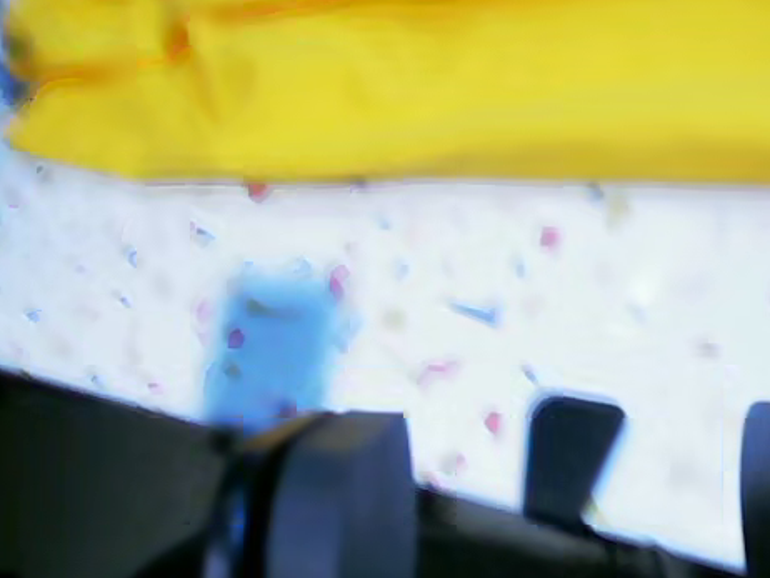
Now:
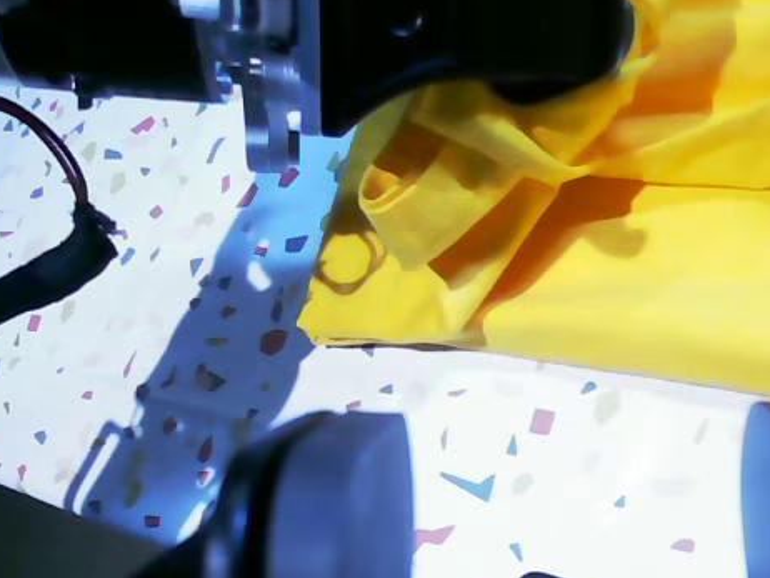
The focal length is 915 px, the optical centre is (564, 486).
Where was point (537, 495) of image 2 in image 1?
[548, 315]
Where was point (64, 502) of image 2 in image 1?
[63, 378]
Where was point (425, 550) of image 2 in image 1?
[435, 386]
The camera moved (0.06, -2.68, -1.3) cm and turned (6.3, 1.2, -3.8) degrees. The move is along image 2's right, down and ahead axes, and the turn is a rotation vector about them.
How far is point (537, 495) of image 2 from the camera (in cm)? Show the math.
Same point in image 1: (548, 315)
Lens distortion: small
Corrected for the turn = (548, 315) rotated by (-6.3, -1.2, 3.8) degrees = (537, 416)
Parallax in y = 416 − 495 = -79 px
Pixels from centre = 416 − 486 = -70 px
Depth = (focal length × move down − pixels from centre × move ahead) ÷ parallax = (915 × (-2.68) − (-70) × (-1.3)) ÷ (-79) = (-2452.2 − 91) ÷ (-79) = -2543.2 ÷ (-79) = 32.2 cm
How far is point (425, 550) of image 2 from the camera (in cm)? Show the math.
Same point in image 1: (435, 386)
Lens distortion: small
Corrected for the turn = (435, 386) rotated by (-6.3, -1.2, 3.8) degrees = (420, 478)
Parallax in y = 478 − 550 = -72 px
Pixels from centre = 478 − 486 = -8 px
Depth = (focal length × move down − pixels from centre × move ahead) ÷ parallax = (915 × (-2.68) − (-8) × (-1.3)) ÷ (-72) = (-2452.2 − 10.4) ÷ (-72) = -2462.6 ÷ (-72) = 34.2 cm
